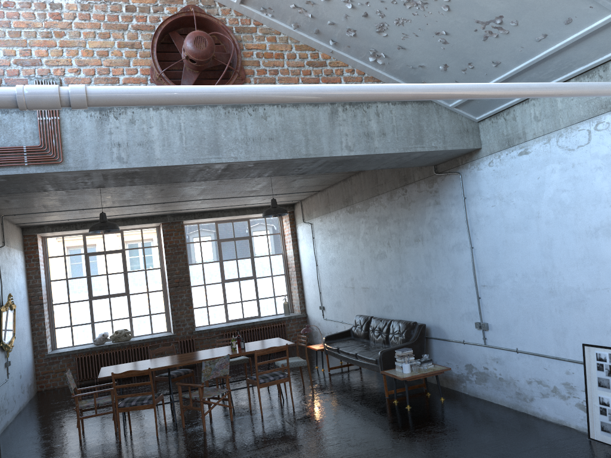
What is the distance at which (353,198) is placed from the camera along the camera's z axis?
10.9 meters

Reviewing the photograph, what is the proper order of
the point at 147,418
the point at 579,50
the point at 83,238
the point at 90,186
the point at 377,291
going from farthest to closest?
the point at 83,238
the point at 377,291
the point at 147,418
the point at 90,186
the point at 579,50

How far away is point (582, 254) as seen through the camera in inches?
220

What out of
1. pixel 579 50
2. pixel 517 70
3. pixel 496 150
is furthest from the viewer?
pixel 496 150

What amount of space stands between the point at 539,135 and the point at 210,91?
15.2 feet

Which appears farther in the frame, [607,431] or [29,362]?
[29,362]

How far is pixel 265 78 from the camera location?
20.4 feet

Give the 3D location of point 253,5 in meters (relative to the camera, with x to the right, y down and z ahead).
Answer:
(-0.59, -2.54, 6.00)

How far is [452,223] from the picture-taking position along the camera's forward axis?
7.75m

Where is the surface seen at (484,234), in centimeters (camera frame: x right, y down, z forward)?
(239, 7, 708)

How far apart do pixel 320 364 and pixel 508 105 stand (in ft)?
23.3

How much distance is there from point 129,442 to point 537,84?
22.9 feet

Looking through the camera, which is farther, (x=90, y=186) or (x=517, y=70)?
(x=90, y=186)

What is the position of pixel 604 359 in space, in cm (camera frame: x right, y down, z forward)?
(306, 134, 543)

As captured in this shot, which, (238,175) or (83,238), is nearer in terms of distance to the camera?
(238,175)

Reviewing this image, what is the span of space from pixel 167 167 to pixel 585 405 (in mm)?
5218

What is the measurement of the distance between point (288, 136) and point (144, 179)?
178cm

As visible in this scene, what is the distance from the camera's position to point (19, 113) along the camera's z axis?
5249mm

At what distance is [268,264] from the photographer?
15281 mm

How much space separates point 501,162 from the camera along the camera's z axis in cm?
663

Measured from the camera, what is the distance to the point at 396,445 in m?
6.10

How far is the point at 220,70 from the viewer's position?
6515 mm

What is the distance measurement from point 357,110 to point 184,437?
5.04 meters
